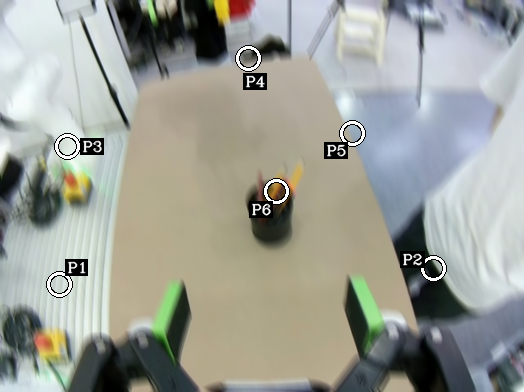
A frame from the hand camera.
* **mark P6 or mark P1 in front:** mark P6
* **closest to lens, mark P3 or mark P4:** mark P3
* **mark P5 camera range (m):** 2.006
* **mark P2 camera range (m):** 0.763
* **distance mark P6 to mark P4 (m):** 1.975
